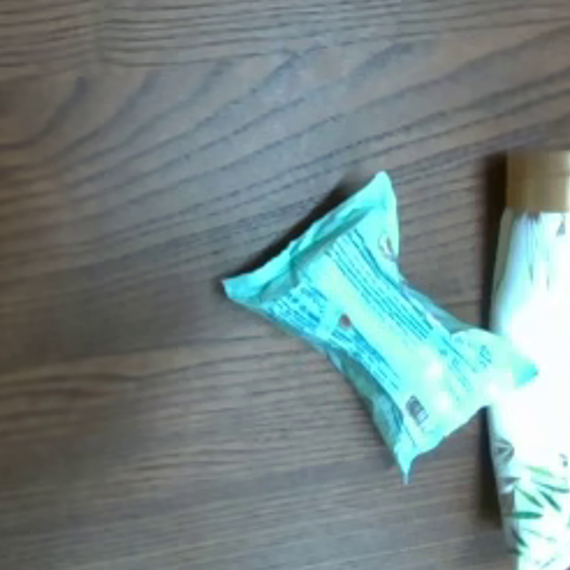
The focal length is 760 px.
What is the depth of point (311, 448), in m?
0.365
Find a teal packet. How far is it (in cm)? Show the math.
Position in the image: (429, 367)
Edges: (305, 233), (455, 428)
Size in pixels = √((455 − 305)² + (428 − 233)²) = 246 px
Actual size ≈ 11.1 cm
Distance = focal length × actual size ÷ size in pixels = 760 × 11.1 ÷ 246 = 34.3 cm
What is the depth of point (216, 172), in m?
0.338
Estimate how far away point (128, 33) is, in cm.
32.4
